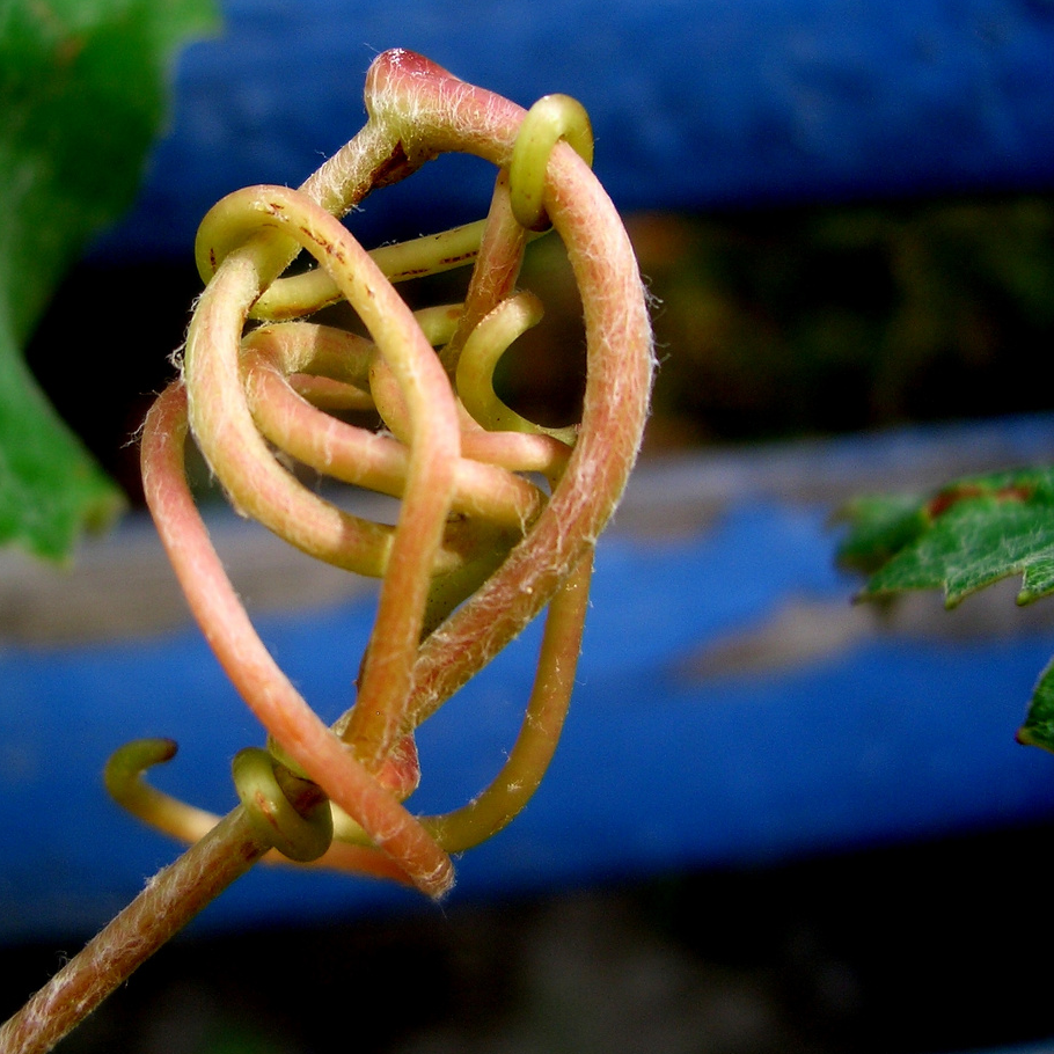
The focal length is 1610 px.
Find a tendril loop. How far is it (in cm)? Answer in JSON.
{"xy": [401, 451], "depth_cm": 7.9}
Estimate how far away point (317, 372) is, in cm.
8.6
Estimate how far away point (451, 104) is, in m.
0.08
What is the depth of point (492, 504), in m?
0.08
